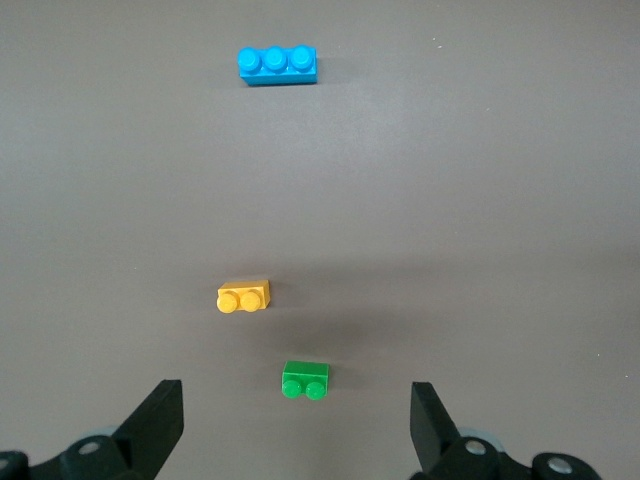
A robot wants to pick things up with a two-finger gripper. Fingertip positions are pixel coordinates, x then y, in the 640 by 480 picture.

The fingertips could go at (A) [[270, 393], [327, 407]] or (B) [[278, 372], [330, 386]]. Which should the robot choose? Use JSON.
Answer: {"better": "B", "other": "misses"}

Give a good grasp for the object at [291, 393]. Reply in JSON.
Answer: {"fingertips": [[304, 355], [306, 401]]}

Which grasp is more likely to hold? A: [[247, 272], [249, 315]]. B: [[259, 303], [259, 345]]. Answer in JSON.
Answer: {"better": "A", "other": "finger_hits_object"}

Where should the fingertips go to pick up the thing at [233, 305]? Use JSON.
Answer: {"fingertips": [[240, 268], [250, 320]]}

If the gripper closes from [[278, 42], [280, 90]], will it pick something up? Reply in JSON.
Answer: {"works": true}

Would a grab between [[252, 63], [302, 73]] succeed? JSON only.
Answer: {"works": false, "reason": "too_narrow"}

